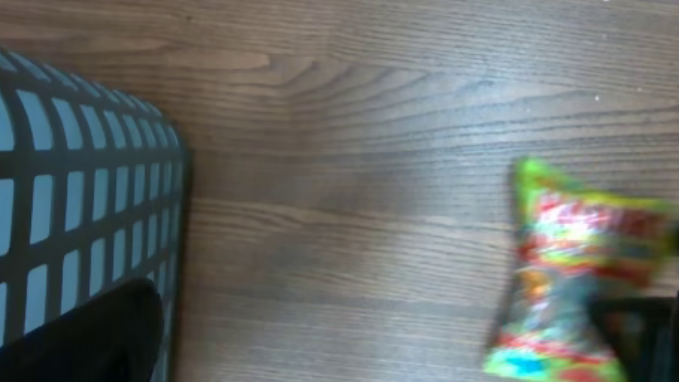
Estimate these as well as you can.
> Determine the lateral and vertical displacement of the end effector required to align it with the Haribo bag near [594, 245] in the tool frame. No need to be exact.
right by 15 centimetres and down by 19 centimetres
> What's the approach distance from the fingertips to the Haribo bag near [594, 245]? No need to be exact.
26 centimetres
